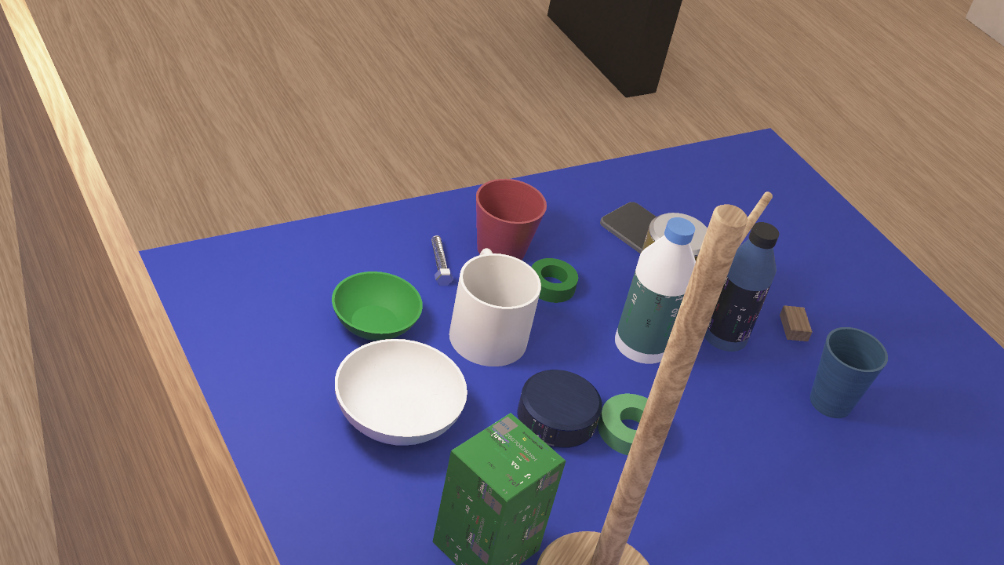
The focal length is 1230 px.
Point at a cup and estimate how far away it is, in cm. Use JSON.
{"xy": [509, 208], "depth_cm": 148.8}
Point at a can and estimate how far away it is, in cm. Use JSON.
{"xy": [560, 408], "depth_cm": 126.1}
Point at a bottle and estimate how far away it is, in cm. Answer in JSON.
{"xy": [656, 293], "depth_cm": 131.4}
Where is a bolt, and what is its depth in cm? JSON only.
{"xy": [441, 263], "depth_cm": 143.0}
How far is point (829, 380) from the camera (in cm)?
133.2
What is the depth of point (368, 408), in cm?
126.0
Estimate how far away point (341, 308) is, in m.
1.346
